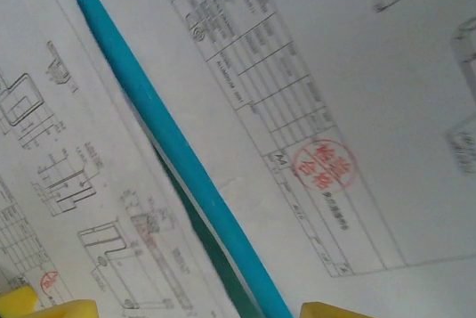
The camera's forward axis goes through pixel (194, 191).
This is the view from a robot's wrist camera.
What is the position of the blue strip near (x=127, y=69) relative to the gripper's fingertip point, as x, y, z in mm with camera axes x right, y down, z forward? (-35, -95, 81)
